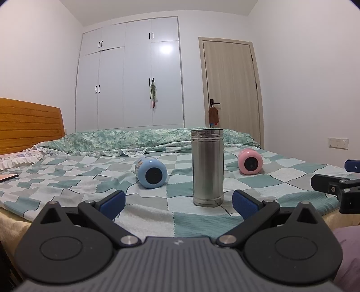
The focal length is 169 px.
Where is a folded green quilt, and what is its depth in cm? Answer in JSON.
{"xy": [134, 139], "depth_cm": 122.5}
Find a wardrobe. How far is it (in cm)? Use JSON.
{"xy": [130, 74], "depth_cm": 225.6}
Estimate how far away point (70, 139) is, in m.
1.254
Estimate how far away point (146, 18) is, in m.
2.161
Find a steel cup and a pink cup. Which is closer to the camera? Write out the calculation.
Steel cup: at (207, 167), depth ~ 30.0 cm
Pink cup: at (250, 164), depth ~ 49.4 cm
Compare the depths: 30.0 < 49.4
Closer: steel cup
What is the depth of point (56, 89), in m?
1.761
